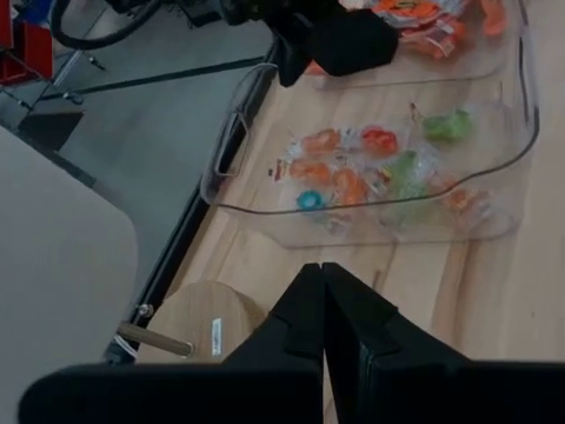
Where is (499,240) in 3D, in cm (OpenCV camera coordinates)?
(16.7, 2.2, 29.2)

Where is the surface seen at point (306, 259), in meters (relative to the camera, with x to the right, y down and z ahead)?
(0.023, 0.047, 0.374)

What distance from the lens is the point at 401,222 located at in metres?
0.342

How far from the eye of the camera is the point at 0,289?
0.184 metres

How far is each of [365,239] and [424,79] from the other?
0.635 ft

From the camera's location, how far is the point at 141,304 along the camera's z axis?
1.440 ft

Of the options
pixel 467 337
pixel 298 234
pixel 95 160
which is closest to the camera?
pixel 467 337

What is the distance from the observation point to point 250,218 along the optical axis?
443 mm

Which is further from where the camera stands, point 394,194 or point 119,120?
point 119,120

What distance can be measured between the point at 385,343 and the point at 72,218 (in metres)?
0.199

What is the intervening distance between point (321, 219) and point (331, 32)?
17.9cm

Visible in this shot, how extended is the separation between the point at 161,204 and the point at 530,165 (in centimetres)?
192.0

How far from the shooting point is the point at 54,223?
20.1cm

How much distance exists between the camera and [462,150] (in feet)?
1.135

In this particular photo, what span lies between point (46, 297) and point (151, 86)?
9.635ft

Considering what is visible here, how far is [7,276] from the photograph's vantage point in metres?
0.186

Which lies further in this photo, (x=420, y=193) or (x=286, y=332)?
(x=420, y=193)

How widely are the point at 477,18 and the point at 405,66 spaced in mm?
83

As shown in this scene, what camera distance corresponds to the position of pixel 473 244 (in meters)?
0.300

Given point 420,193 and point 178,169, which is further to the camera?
point 178,169

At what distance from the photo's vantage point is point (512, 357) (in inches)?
9.91

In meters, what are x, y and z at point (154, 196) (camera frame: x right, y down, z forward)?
(-0.707, -0.088, 2.102)

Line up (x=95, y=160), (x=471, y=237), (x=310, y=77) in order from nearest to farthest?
(x=471, y=237), (x=310, y=77), (x=95, y=160)
